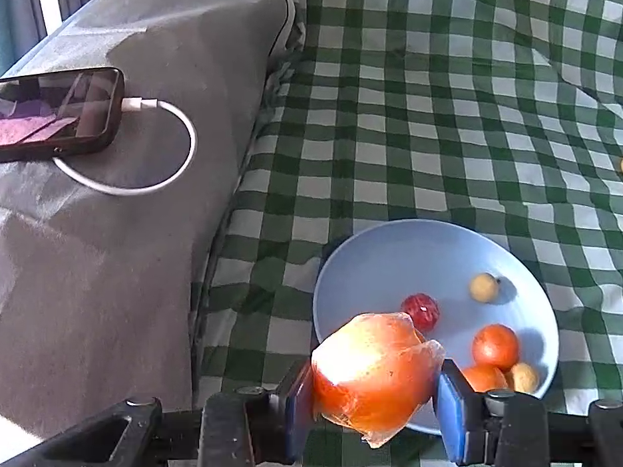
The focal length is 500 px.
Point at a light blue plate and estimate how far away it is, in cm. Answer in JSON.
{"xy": [389, 261], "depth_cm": 41.6}
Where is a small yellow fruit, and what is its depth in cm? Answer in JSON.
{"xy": [485, 285], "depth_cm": 40.4}
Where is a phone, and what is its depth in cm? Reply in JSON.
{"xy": [56, 114], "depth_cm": 24.1}
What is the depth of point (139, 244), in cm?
25.6
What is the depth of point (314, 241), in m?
0.43
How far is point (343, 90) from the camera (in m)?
0.60
